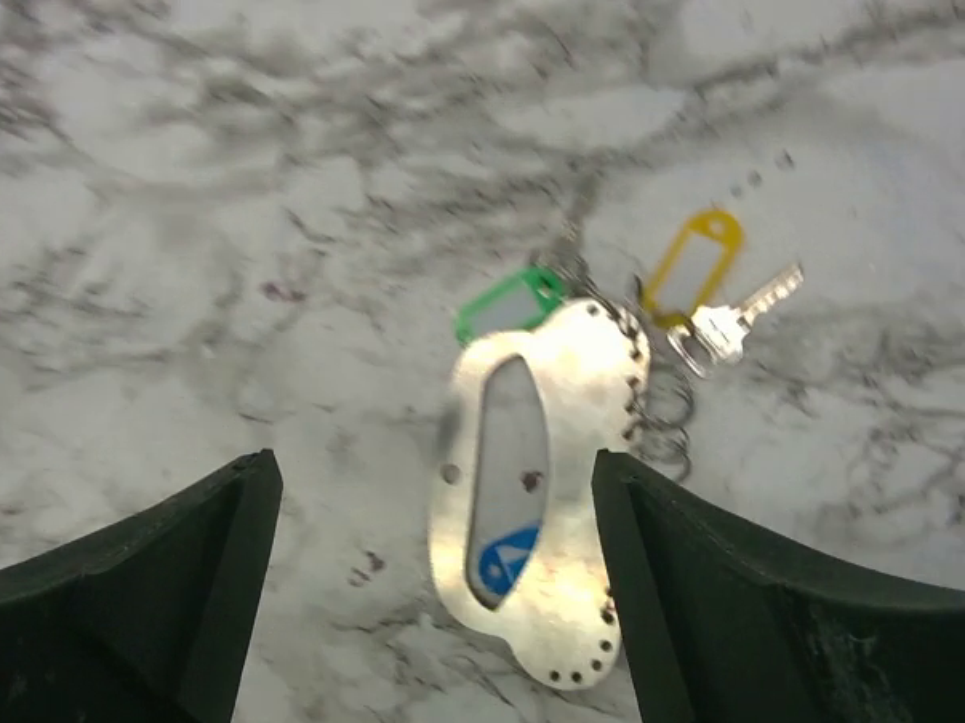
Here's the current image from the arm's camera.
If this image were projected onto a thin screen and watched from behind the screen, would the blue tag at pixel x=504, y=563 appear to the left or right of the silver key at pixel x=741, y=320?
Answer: right
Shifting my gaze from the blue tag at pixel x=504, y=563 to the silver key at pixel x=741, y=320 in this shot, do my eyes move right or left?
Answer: right
